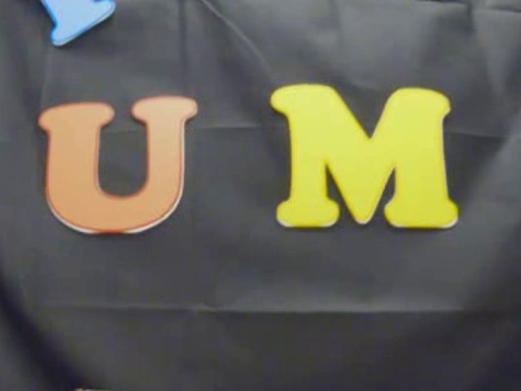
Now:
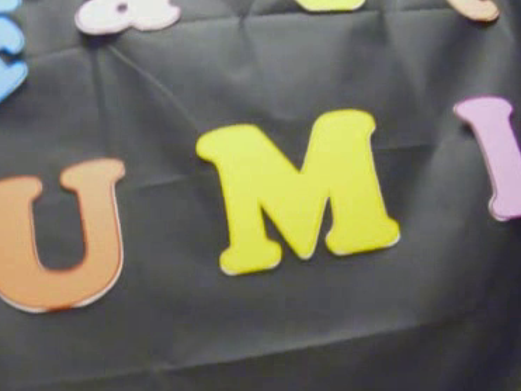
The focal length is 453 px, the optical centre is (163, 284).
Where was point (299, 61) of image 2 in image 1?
[384, 36]
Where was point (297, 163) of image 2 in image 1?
[367, 130]
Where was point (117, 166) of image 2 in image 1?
[190, 105]
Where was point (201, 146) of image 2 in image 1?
[276, 99]
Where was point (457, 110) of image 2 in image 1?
out of view
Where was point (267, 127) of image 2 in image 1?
[344, 91]
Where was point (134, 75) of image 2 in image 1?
[219, 24]
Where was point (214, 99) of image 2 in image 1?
[295, 57]
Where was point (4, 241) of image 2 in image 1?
[67, 160]
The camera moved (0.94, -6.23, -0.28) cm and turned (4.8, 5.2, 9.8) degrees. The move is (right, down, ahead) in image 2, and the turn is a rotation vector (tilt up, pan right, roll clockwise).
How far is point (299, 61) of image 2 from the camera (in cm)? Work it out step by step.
In image 1: (384, 36)
Lens distortion: too large to triangulate
Depth ≈ 78.1 cm
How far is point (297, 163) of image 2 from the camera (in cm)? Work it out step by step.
In image 1: (367, 130)
Lens distortion: too large to triangulate
Depth ≈ 79.8 cm
